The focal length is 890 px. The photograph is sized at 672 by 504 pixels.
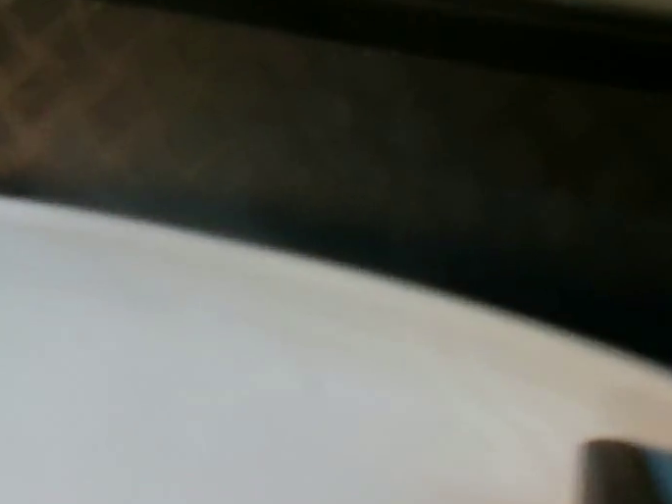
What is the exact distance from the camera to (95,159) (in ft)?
0.474

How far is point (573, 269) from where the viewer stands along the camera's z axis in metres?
0.118

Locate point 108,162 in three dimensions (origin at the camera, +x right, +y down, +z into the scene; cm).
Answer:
(-3.5, -1.4, 14.3)

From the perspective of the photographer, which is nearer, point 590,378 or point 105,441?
point 590,378

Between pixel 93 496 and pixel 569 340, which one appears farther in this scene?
pixel 93 496

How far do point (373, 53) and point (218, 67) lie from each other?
2.4 centimetres

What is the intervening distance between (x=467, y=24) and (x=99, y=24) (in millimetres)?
57

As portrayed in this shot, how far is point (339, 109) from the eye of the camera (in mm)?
128

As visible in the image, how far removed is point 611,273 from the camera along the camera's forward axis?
0.116 meters

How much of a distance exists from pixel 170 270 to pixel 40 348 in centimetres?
2.9

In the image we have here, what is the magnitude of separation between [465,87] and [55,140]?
0.066 metres

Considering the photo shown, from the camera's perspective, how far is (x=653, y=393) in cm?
10.9

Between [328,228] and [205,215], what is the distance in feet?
0.065

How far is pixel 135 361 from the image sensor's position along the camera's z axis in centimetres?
14.4

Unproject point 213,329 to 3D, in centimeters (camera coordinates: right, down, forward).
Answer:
(-1.8, 1.2, 13.7)

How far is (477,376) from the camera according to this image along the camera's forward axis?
0.121m

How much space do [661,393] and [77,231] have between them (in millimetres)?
88

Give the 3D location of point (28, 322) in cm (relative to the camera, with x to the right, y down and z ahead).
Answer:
(-4.8, 1.1, 14.9)

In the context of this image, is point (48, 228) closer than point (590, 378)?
No

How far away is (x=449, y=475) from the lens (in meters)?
0.128

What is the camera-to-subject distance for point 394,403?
5.05 inches
